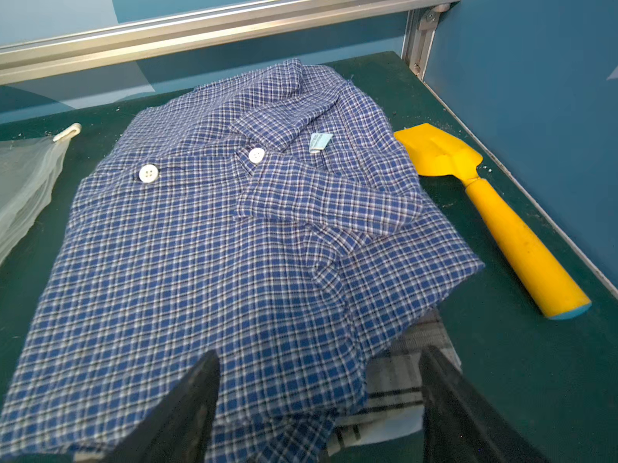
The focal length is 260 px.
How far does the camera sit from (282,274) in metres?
0.163

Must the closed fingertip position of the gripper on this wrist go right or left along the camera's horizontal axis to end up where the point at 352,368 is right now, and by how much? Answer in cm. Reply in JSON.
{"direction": "right", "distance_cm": 2.2}

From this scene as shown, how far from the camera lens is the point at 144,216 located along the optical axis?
0.195 meters

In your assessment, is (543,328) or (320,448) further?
(543,328)

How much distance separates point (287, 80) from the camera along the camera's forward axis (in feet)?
0.854

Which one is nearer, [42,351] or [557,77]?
[42,351]

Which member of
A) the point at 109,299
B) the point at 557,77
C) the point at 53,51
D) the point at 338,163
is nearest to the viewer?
the point at 109,299

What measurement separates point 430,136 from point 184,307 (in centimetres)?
27.3

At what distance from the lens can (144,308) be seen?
163 mm

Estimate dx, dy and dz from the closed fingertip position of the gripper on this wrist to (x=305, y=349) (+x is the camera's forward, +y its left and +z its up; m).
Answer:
(0.046, 0.002, -0.012)

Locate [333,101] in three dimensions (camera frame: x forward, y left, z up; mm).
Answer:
(257, -24, 122)

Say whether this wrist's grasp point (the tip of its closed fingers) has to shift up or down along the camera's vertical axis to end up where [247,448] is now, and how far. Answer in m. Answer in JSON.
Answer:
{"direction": "down", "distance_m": 0.054}

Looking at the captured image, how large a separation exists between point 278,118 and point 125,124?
0.264 metres

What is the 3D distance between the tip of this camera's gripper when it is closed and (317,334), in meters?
0.051

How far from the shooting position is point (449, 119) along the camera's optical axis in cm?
32.4

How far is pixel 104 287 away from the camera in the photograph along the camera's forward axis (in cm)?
17.1

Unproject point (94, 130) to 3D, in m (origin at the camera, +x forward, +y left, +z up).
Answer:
(0.355, 0.297, 0.131)

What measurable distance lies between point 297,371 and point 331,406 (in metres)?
0.067

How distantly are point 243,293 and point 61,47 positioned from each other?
0.374 meters

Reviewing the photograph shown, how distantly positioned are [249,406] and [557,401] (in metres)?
0.185

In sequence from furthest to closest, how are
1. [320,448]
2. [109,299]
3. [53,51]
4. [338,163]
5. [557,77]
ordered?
[53,51], [557,77], [338,163], [109,299], [320,448]

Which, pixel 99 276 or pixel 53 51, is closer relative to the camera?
pixel 99 276

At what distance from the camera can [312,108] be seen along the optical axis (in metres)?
0.250

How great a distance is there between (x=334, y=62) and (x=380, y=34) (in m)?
0.085

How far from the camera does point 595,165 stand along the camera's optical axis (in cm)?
22.9

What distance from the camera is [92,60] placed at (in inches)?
12.04

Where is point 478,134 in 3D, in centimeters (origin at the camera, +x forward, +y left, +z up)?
(36.0, -23.8, 12.7)
